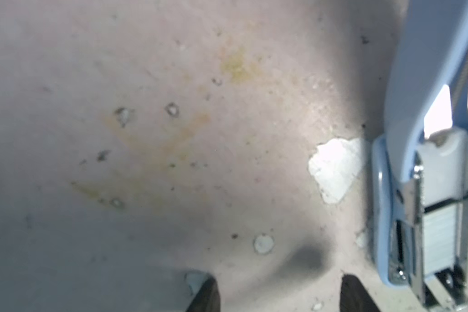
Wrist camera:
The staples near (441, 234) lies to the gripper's right.
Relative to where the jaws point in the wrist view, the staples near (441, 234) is 22 millimetres up.
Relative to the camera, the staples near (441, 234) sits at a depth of 84 millimetres.
